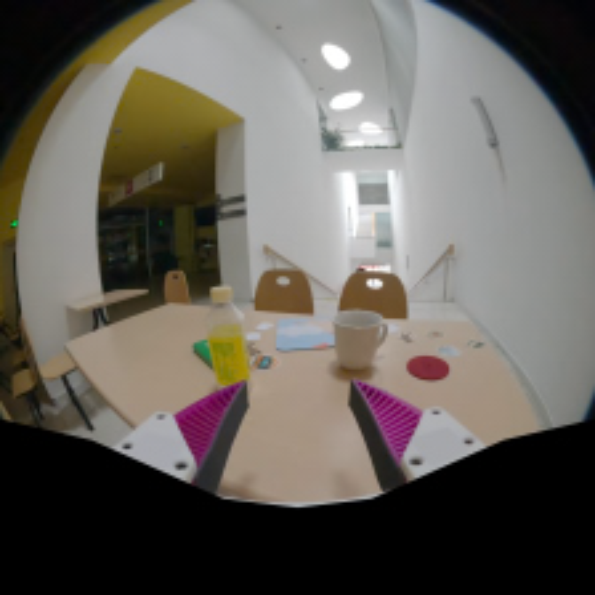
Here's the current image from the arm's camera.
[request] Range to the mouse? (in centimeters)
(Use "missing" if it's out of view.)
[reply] missing
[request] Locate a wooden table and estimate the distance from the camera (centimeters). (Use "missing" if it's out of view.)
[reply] x=298, y=426, 27.0 cm
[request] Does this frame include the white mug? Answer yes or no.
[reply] yes
